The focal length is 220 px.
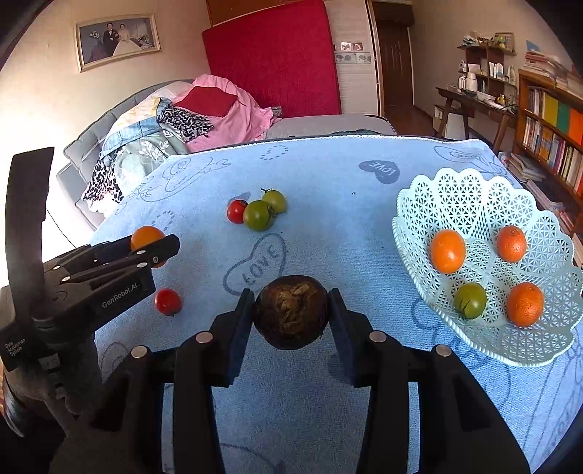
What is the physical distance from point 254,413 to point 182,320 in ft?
0.362

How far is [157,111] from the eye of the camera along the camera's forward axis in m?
1.074

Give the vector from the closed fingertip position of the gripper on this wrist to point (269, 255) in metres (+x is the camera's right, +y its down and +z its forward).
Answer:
(-0.020, -0.020, 0.098)

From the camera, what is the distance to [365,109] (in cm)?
269.2

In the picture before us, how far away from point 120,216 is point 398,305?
46.9cm

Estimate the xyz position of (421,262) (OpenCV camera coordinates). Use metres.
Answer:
(0.112, 0.020, 0.166)

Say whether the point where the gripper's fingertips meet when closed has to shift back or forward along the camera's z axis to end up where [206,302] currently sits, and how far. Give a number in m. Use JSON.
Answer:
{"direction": "forward", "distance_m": 0.069}

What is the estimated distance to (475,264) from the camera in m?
0.160

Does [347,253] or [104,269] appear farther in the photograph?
[347,253]

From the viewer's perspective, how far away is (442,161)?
298 millimetres

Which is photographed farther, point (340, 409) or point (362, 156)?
point (362, 156)

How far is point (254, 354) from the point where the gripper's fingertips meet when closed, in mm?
66

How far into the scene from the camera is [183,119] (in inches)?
43.45

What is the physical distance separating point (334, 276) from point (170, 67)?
2940 millimetres

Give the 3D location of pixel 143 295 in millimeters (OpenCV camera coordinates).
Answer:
(-86, 34, 110)

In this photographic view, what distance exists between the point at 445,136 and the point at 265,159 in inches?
104.23

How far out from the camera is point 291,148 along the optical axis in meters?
0.421

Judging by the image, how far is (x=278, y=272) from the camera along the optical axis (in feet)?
0.693

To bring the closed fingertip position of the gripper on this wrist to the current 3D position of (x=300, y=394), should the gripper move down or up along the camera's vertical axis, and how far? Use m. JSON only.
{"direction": "down", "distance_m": 0.072}

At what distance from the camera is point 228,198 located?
316mm

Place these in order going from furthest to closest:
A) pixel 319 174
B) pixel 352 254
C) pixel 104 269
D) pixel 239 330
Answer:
pixel 319 174, pixel 352 254, pixel 104 269, pixel 239 330

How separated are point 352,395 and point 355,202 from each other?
0.209 meters

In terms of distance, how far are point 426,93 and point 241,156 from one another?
4468mm

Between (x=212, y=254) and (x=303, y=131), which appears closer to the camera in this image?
(x=212, y=254)

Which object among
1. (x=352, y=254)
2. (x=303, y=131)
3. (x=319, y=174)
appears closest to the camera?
(x=352, y=254)

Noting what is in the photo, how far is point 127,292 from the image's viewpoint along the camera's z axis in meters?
0.099

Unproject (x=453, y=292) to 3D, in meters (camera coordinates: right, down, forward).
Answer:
(0.143, 0.046, 0.152)
